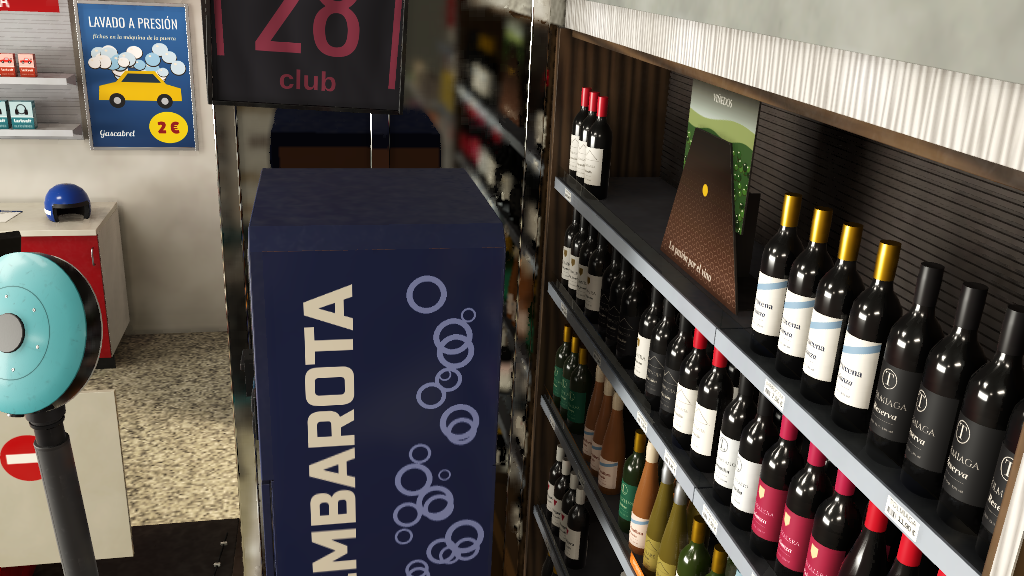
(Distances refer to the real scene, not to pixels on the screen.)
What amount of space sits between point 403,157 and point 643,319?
3.446 feet

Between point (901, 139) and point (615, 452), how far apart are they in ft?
5.010

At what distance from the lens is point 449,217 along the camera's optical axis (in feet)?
7.043

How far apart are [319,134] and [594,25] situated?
91.4cm

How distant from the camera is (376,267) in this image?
2050 mm

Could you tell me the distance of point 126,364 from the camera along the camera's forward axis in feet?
18.459

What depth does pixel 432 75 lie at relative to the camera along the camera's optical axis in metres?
2.813

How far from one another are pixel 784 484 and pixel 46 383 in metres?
1.230

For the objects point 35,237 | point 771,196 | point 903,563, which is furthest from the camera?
point 35,237

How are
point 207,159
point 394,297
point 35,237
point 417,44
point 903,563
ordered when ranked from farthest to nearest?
point 207,159
point 35,237
point 417,44
point 394,297
point 903,563

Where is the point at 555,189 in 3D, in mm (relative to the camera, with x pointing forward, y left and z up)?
(2966, -143, 324)

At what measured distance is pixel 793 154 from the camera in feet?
7.130

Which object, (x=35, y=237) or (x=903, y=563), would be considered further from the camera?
(x=35, y=237)

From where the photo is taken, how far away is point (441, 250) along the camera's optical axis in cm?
206.8

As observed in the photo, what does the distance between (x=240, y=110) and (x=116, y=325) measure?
341.4 centimetres

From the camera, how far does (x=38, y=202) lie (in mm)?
5642

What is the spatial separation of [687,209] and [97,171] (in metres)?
4.700

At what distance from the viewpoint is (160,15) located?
212.89 inches

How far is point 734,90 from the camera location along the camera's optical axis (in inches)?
67.97

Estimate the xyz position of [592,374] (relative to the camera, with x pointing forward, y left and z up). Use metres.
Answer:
(3.239, -0.289, -0.311)

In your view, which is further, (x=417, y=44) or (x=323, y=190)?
(x=417, y=44)

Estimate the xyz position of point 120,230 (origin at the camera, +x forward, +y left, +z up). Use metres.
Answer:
(5.803, 2.522, 0.370)

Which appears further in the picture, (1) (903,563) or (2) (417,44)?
(2) (417,44)
